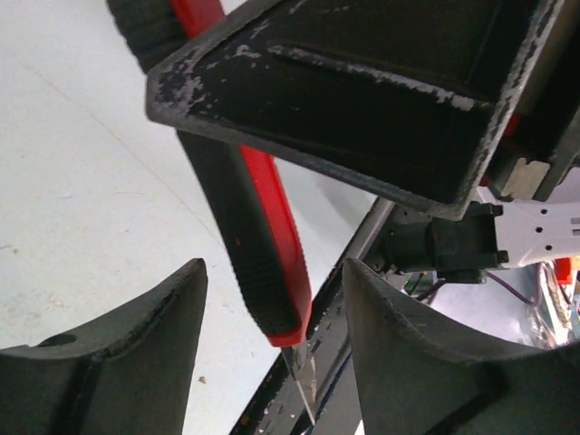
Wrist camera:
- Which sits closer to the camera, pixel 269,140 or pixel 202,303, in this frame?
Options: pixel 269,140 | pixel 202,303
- pixel 269,140
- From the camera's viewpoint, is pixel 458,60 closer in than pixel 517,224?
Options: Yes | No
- Yes
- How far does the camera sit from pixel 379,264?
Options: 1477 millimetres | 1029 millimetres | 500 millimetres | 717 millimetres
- 500 millimetres
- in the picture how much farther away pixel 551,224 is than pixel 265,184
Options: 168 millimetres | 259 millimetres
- 259 millimetres
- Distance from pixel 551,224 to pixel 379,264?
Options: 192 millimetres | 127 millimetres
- 192 millimetres
